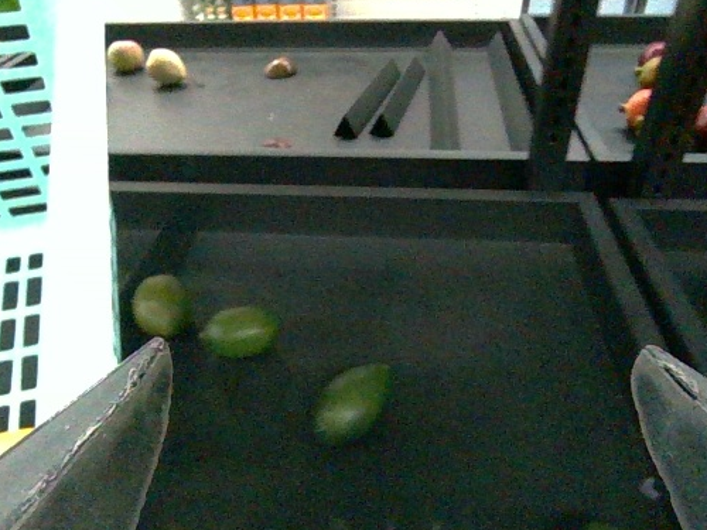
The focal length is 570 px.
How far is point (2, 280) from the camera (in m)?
0.383
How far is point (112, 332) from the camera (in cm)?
16.9
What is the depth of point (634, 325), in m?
0.615
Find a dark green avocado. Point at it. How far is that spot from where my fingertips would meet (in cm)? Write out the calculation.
Where the fingertips would meet: at (399, 363), depth ≈ 10.0 cm
Dark green avocado: at (352, 402), depth ≈ 54.8 cm
Ahead = object depth − fingertip depth = 54.8 − 10.0 = 44.8 cm
Right of the fingertips ≈ -1.0 cm
Down from the fingertips ≈ 13.9 cm
Distance = √(ahead² + right² + down²) = √(44.8² + (-1.0)² + 13.9²) = 46.9 cm
